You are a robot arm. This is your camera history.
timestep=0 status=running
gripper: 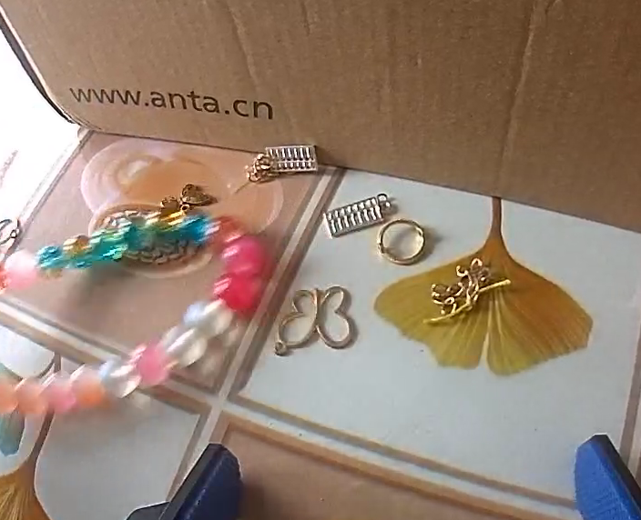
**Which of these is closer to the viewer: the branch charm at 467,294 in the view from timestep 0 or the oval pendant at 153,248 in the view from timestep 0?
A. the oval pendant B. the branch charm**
B. the branch charm

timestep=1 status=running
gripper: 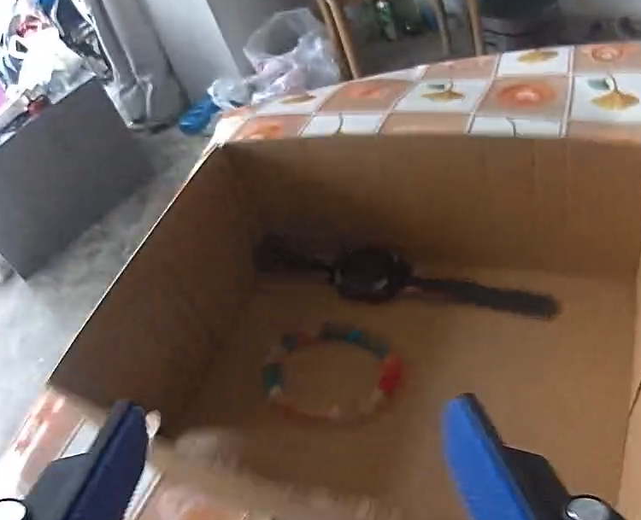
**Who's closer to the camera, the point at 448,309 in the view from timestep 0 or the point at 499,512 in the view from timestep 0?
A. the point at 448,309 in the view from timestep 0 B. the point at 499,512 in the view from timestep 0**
B. the point at 499,512 in the view from timestep 0

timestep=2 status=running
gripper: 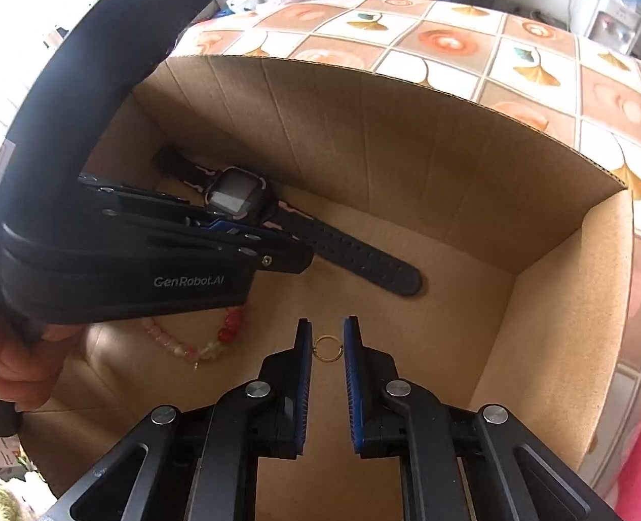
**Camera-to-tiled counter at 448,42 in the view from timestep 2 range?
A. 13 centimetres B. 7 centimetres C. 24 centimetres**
C. 24 centimetres

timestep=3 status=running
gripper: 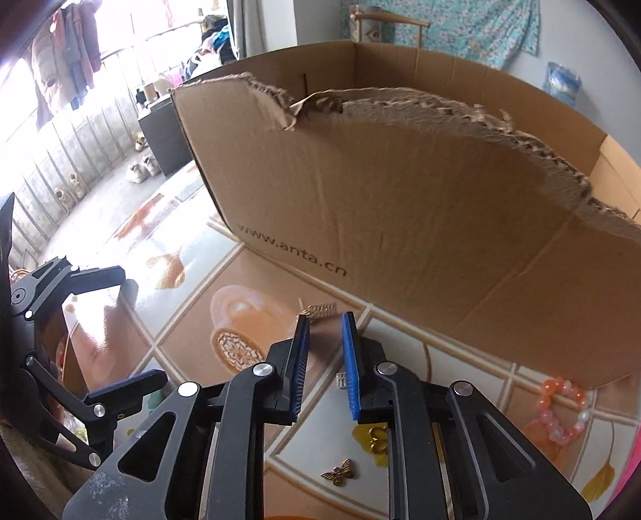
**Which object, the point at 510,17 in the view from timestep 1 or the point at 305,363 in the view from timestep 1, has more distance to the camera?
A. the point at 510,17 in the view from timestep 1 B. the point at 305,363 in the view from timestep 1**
A. the point at 510,17 in the view from timestep 1

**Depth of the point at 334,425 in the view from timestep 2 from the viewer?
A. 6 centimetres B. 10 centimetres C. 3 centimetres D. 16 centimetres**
D. 16 centimetres

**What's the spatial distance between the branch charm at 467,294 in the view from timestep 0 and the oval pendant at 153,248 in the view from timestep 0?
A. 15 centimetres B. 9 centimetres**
B. 9 centimetres

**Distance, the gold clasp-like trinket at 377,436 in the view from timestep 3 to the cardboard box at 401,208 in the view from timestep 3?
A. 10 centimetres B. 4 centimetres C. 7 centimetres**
A. 10 centimetres

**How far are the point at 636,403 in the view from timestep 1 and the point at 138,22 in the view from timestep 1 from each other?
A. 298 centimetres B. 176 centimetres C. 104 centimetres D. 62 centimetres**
B. 176 centimetres

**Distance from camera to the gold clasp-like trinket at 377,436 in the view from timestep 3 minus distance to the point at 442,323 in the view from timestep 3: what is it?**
-2 centimetres

